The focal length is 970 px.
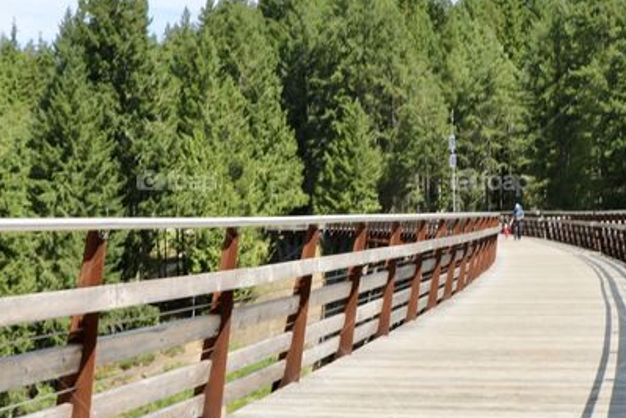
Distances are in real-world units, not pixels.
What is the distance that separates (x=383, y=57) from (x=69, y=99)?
94.0 feet

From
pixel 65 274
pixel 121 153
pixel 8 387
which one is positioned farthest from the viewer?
pixel 121 153

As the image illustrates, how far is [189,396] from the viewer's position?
687 centimetres

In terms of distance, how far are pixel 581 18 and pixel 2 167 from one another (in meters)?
42.2

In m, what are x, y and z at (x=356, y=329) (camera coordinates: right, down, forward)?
(0.47, 1.26, 10.19)

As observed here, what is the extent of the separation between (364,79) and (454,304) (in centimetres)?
6645

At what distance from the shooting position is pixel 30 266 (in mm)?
49697

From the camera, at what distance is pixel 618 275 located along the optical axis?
62.7 ft

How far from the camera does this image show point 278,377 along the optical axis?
7.86m

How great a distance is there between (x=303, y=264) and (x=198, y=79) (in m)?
63.6

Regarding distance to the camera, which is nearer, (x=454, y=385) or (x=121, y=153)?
(x=454, y=385)

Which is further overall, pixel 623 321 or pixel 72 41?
pixel 72 41

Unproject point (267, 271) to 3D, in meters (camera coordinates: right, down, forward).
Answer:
(-0.30, 0.43, 6.76)

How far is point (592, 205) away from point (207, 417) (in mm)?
66780

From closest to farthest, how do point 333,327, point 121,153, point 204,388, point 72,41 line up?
point 204,388 < point 333,327 < point 121,153 < point 72,41

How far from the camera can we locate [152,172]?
6214 centimetres

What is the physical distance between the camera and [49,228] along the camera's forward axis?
4510 mm

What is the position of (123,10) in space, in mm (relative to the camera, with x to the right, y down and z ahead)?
(-12473, -13307, 67697)

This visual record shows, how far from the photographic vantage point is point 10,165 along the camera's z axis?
59.4 m

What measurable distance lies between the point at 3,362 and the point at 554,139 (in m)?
76.2

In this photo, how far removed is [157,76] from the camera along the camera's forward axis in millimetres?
67058

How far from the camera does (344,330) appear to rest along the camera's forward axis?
9.22 m
